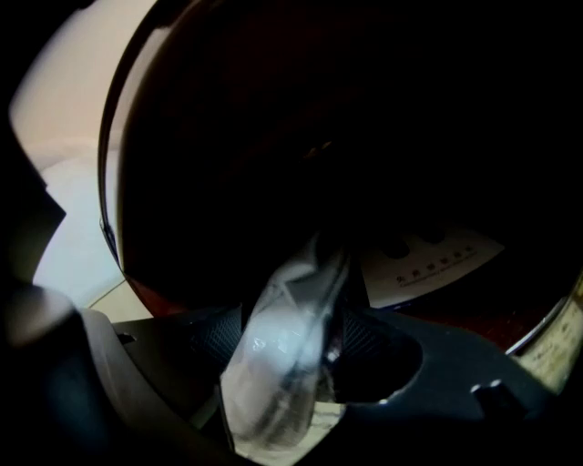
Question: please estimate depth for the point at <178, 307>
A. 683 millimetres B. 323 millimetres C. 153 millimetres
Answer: C. 153 millimetres

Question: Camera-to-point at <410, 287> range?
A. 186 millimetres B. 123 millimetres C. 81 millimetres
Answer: B. 123 millimetres

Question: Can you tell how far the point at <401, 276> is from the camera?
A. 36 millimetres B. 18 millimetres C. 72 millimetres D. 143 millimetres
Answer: D. 143 millimetres

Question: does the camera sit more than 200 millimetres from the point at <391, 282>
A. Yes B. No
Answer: B. No

